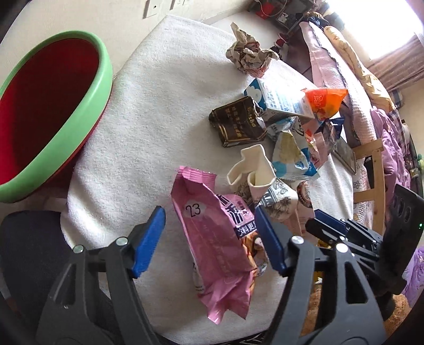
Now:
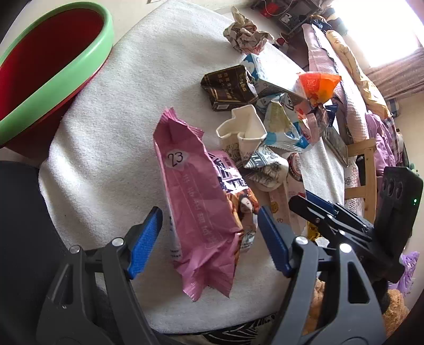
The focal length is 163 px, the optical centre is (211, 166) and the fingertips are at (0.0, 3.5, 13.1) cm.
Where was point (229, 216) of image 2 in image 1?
[245, 259]
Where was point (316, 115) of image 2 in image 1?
[324, 133]
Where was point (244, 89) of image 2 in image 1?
[253, 125]
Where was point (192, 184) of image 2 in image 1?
[211, 233]
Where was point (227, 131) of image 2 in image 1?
[237, 173]
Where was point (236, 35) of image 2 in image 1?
[239, 55]
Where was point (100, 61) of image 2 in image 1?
[102, 106]
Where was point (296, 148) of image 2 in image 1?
[305, 177]
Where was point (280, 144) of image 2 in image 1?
[290, 176]
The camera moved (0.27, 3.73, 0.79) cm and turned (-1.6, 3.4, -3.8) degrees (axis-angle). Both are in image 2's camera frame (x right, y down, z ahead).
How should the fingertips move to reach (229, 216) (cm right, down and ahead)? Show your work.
In image 1: (245, 259)
Lens distortion: too large to triangulate
Depth: about 10.6 cm
Right of the camera: about 1.2 cm
Down from the camera: about 3.4 cm
From the fingertips = (right, down, depth) - fingertips = (1.2, 3.4, 10.6) - (0.0, 3.5, 13.1) = (1.2, -0.1, -2.5) cm
Is that point where the fingertips would close? yes
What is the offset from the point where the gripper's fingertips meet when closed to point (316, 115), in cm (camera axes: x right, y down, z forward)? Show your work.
In image 1: (324, 133)
Lens distortion: too large to triangulate
Depth: about 24.0 cm
Right of the camera: about 19.1 cm
Down from the camera: about -9.2 cm
From the fingertips = (right, down, depth) - fingertips = (19.1, -9.2, 24.0) - (0.0, 3.5, 13.1) = (19.1, -12.7, 10.9) cm
Is that point where the fingertips would close? no
